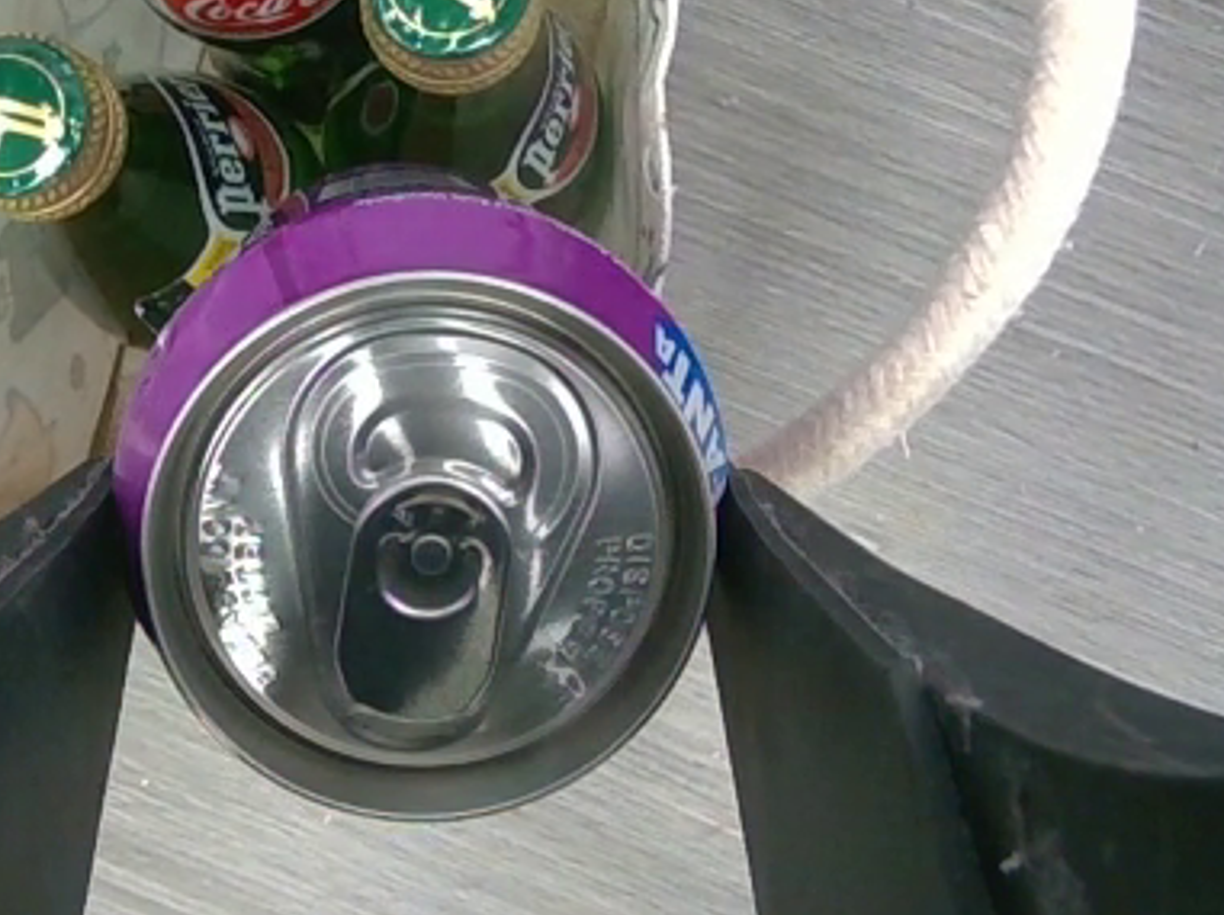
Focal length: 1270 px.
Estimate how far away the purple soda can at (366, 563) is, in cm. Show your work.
True size ≈ 6.0 cm
Edges: (211, 724), (638, 283)
Size in the image = √((638 − 211)² + (724 − 283)²) = 614 px
Depth = focal length × true size / size in the image = 1270 × 6.0 / 614 = 12.4 cm
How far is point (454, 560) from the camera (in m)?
0.12
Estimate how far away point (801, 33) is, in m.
0.37
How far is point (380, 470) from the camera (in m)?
0.12
